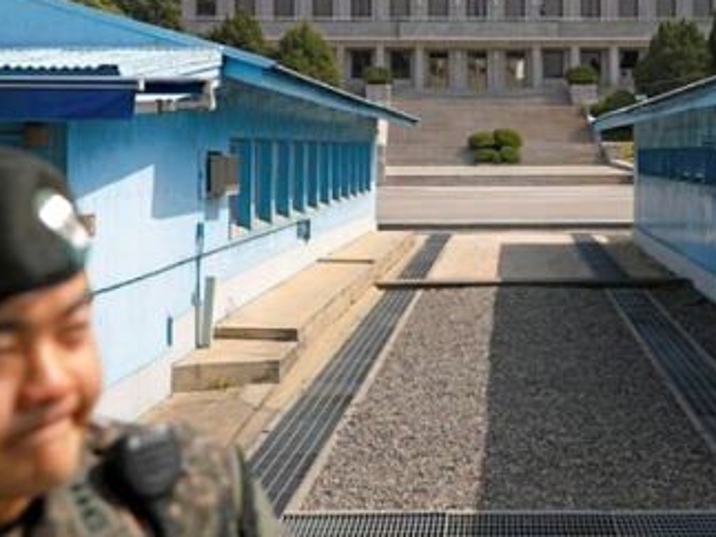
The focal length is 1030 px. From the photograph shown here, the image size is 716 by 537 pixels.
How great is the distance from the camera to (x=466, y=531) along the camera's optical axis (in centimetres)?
601

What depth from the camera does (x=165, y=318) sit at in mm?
9134

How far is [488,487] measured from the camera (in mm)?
6826

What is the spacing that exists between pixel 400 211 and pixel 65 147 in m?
23.3

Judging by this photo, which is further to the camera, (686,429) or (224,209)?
(224,209)

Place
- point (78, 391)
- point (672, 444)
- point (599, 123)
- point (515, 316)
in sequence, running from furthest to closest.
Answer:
1. point (599, 123)
2. point (515, 316)
3. point (672, 444)
4. point (78, 391)

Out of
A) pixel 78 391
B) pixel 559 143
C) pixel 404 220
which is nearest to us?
pixel 78 391

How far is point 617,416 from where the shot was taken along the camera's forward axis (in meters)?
8.49

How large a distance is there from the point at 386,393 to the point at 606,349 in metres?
2.97

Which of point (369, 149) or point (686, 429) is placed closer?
point (686, 429)

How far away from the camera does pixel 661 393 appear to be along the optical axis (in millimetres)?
9226

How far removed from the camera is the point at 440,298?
49.6 ft

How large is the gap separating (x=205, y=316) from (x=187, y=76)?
11.2 ft

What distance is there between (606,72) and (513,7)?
637 centimetres

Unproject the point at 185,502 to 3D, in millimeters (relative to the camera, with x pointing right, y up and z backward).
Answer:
(-235, -319, -1458)

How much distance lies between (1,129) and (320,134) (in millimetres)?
10868

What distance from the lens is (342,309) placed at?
13705 mm

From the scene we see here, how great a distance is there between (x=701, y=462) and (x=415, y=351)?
4.54 metres

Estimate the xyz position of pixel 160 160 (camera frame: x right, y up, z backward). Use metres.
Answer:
(-1.67, 0.92, -8.90)

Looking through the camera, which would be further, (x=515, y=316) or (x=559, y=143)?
(x=559, y=143)

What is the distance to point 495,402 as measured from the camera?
902cm

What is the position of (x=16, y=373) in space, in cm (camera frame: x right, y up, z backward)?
(-40, -12, -127)

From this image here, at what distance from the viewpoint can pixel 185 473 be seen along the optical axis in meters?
1.48
